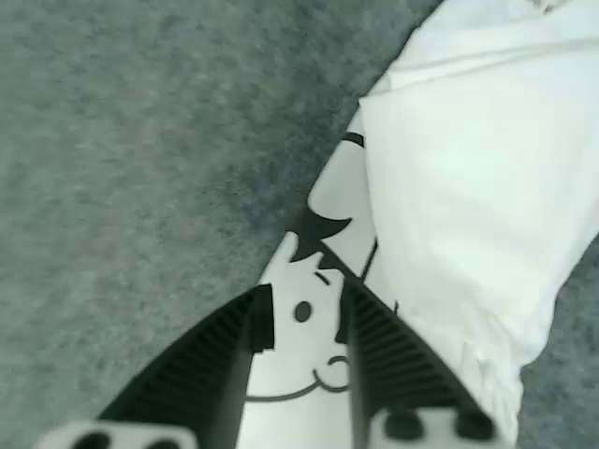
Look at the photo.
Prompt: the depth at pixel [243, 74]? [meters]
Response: 0.225 m, roughly.

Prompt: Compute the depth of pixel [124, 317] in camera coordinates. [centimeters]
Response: Somewhere near 22.6 cm.

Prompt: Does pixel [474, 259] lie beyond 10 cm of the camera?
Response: Yes.

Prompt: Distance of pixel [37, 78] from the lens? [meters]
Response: I'd estimate 0.246 m.

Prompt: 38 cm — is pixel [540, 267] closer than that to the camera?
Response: Yes.

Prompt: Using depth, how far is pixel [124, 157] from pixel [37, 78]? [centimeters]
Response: ~7.4 cm

